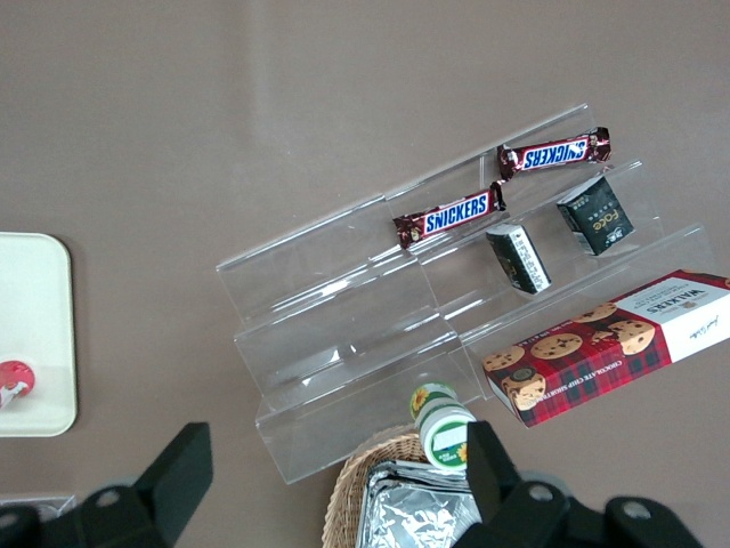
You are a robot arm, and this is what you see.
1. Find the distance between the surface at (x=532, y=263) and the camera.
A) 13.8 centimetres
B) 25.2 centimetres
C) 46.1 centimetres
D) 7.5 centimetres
C)
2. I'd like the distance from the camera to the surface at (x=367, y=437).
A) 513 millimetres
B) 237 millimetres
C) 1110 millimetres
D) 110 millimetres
A)
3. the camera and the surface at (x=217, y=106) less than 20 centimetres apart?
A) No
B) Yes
A)
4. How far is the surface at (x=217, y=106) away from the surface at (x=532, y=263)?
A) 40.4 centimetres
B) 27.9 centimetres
A)
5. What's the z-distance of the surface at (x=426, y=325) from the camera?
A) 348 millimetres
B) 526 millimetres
B)
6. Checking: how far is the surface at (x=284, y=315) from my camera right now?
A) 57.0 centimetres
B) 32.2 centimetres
A)
